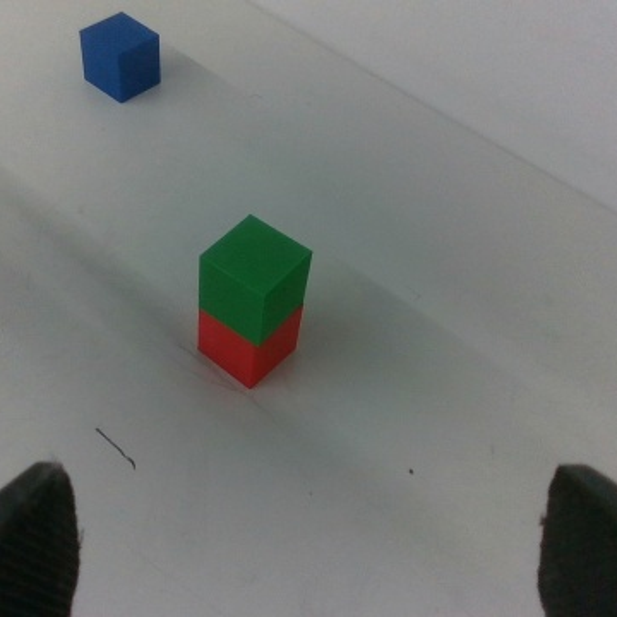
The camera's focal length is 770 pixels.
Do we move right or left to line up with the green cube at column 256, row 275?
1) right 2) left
2) left

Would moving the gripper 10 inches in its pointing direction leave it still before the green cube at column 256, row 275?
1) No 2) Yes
2) Yes

